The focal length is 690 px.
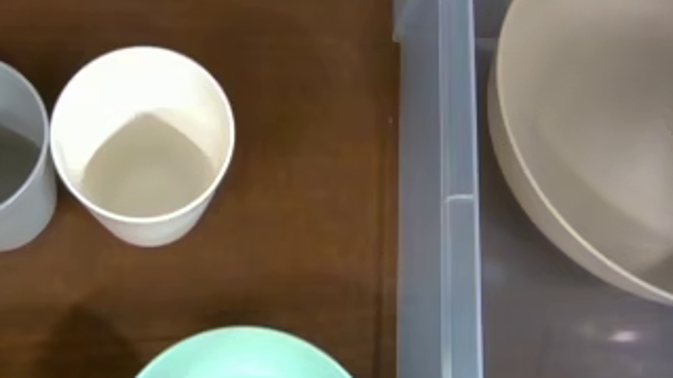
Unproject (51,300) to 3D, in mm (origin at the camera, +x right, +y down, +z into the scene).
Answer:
(-142, 56, 323)

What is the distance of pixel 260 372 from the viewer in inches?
12.90

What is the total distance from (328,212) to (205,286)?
0.076m

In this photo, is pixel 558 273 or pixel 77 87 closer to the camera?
pixel 77 87

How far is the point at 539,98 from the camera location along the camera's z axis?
15.59 inches

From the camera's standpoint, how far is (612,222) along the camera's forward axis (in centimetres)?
39.4

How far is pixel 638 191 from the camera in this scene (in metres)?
0.403

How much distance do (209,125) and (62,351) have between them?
0.133m

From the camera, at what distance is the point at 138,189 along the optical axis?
0.349m

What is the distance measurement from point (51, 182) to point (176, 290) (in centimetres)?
8.5

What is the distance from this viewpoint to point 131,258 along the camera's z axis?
33.9 centimetres

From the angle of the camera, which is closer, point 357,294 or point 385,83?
point 357,294

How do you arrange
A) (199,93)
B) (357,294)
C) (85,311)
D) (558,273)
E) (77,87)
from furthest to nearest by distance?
1. (558,273)
2. (357,294)
3. (85,311)
4. (199,93)
5. (77,87)

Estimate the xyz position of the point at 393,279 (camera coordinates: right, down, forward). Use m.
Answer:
(0.028, 0.047, 0.364)

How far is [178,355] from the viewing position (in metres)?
0.290

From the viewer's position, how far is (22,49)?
36.6 centimetres

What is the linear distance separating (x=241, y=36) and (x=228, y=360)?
185 mm

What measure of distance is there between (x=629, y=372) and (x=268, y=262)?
18.8 cm

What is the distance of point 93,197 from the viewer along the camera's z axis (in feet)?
1.099

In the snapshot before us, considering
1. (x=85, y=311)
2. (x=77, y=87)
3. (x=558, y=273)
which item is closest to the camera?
(x=77, y=87)

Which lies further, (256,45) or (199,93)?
(256,45)

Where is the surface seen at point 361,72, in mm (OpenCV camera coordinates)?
(12, -66, 403)

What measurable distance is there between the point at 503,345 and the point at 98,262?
8.22 inches
